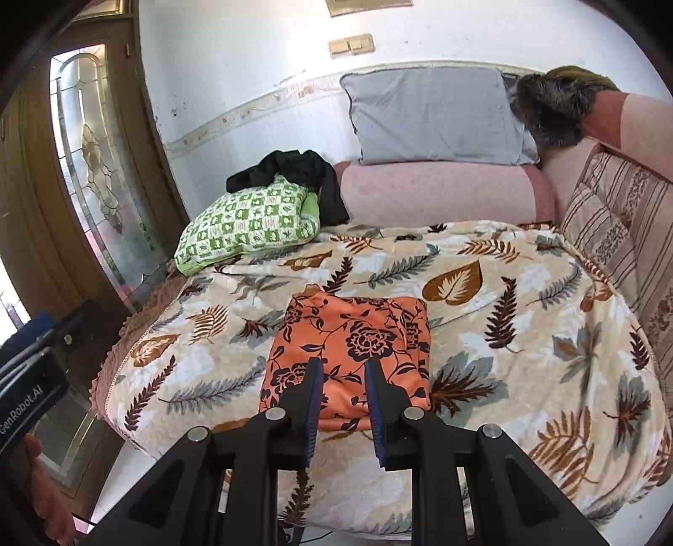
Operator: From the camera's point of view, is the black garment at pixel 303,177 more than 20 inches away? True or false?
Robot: True.
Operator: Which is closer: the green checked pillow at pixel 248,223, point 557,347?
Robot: The closer one is point 557,347.
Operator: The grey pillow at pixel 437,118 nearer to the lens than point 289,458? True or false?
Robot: False.
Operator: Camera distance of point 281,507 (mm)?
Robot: Point 281,507 sits about 261 millimetres away.
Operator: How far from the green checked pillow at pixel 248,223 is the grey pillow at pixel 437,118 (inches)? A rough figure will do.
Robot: I'd say 28 inches.
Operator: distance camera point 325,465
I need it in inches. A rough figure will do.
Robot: It's about 11 inches away.
